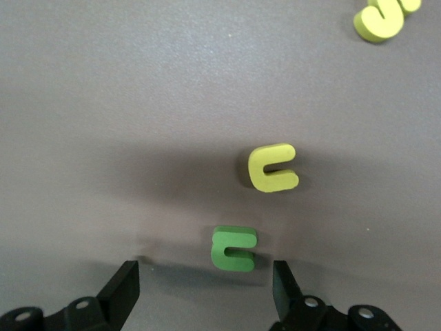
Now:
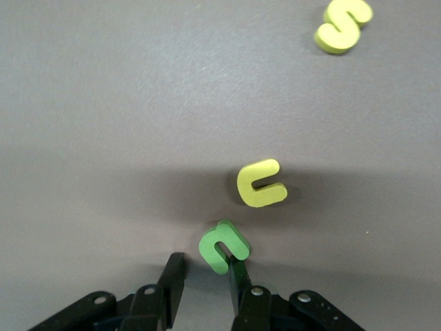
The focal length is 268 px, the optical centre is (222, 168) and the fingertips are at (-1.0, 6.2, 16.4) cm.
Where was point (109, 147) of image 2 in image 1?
[113, 107]
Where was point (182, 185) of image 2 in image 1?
[188, 160]
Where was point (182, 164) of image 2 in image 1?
[191, 137]
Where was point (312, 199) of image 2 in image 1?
[322, 190]
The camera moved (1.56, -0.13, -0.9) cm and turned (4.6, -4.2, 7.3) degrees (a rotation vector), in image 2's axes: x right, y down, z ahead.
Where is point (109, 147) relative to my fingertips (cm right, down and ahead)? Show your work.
Match in image 1: (113, 107)
Lens distortion: small
With the camera's turn undone = (113, 107) rotated by (-4.6, 4.2, -7.3) degrees = (131, 143)
Disparity in x = 131 - 109 = 22 px
Pixels from centre = 131 - 222 = -91 px
Depth = (focal length * move right - pixels from centre * move ahead) / disparity = (268 * 1.56 - (-91) * (-0.9)) / 22 = (418.08 - 81.9) / 22 = 336.18 / 22 = 15.3 cm
Right of the camera = (x - centre x) * depth / focal length = (109 - 222) * 15.3 / 268 = -6.5 cm
Down from the camera = (y - centre y) * depth / focal length = (147 - 168) * 15.3 / 268 = -1.2 cm
Offset = (right, down, depth) - fingertips = (-6.5, -1.2, 15.3) - (-1.0, 6.2, 16.4) = (-5.5, -7.4, -1.1) cm
Would the fingertips close on that exact spot? no
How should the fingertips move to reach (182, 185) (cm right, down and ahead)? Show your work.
Match in image 1: (188, 160)
Lens distortion: small
With the camera's turn undone = (188, 160) rotated by (-4.6, 4.2, -7.3) degrees = (208, 185)
Disparity in x = 208 - 182 = 26 px
Pixels from centre = 208 - 222 = -14 px
Depth = (focal length * move right - pixels from centre * move ahead) / disparity = (268 * 1.56 - (-14) * (-0.9)) / 26 = (418.08 - 12.6) / 26 = 405.48 / 26 = 15.6 cm
Right of the camera = (x - centre x) * depth / focal length = (182 - 222) * 15.6 / 268 = -2.3 cm
Down from the camera = (y - centre y) * depth / focal length = (185 - 168) * 15.6 / 268 = 1.0 cm
Offset = (right, down, depth) - fingertips = (-2.3, 1.0, 15.6) - (-1.0, 6.2, 16.4) = (-1.3, -5.2, -0.8) cm
Would the fingertips close on that exact spot? no
